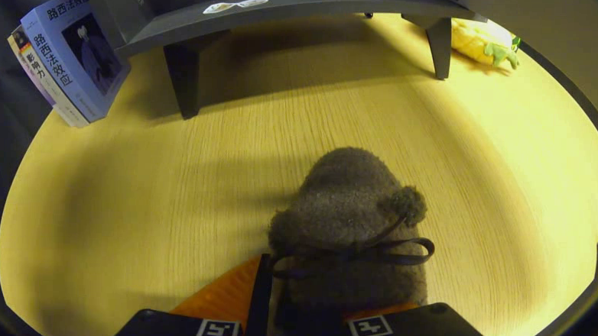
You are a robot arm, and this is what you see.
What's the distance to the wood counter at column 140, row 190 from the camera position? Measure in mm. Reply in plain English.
About 212 millimeters from the camera.
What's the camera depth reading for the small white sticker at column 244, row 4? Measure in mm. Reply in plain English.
About 173 millimeters from the camera.
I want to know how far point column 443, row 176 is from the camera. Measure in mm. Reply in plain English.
Estimated at 197 millimeters.
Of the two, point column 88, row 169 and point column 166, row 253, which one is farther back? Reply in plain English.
Point column 88, row 169 is the farther one.
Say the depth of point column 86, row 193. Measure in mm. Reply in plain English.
Estimated at 214 millimeters.
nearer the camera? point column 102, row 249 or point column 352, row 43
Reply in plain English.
Point column 102, row 249 is closer to the camera.
